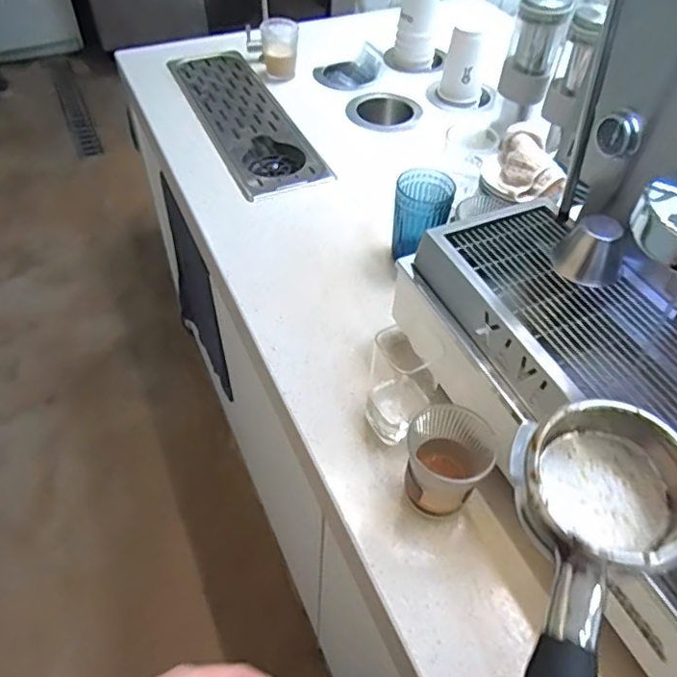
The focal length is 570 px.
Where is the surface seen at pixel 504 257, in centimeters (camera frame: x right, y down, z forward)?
(17.6, -8.6, 60.7)

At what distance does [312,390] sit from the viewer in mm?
690

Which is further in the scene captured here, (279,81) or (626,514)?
(279,81)

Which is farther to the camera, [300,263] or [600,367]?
[300,263]

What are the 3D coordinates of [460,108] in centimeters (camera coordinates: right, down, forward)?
(24.3, -46.0, 113.9)

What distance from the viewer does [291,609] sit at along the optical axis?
4.184ft

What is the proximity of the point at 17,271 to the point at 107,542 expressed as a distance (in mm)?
1058

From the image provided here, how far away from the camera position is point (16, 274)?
1919 mm

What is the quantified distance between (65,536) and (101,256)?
99.2 centimetres

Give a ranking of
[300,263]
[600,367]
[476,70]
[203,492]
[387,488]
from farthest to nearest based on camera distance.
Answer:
[203,492] → [476,70] → [300,263] → [387,488] → [600,367]

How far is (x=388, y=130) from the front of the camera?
107.6cm

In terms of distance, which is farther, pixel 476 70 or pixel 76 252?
pixel 76 252

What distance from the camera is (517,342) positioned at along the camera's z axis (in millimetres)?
535

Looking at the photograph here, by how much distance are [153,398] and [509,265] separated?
4.246 ft

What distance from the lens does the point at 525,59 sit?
0.917m

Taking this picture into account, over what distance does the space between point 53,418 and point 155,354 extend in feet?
1.094

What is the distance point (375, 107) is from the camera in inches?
43.26

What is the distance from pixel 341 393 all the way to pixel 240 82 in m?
0.747

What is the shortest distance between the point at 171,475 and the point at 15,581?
39.8 centimetres

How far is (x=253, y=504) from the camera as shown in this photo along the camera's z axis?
1.403m

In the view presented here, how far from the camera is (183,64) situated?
1.160 metres

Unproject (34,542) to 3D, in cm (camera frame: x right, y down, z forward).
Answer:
(-72.1, 48.4, 135.7)

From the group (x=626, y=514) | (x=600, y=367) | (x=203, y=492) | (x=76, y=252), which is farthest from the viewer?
(x=76, y=252)
